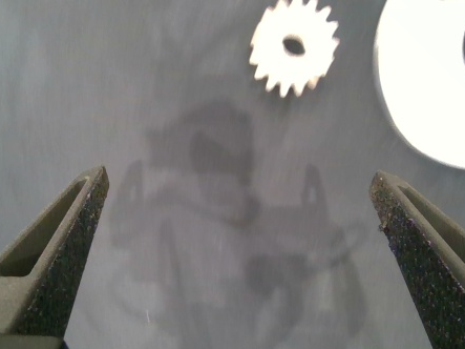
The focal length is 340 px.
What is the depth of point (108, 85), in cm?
18.9
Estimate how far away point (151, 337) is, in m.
0.221
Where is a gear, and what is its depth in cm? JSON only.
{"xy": [291, 21], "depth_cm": 17.2}
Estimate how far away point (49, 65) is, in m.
0.186
